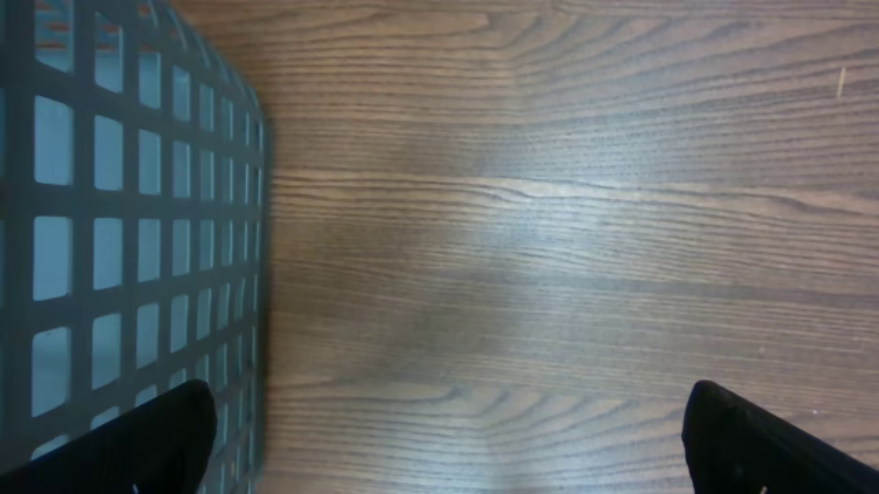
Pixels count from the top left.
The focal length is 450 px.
Would moving the gripper 50 mm in its pointing direction leave it still before the grey basket at (135, 139)? Yes.
In this wrist-cam shot, is the grey basket at (135, 139) on the left or the right side of the fingers? Easy: left.
Looking at the wrist camera feed, what's the up/down separation between the grey basket at (135, 139) and the gripper's pointing line in millimetres? Roughly 31 mm up.
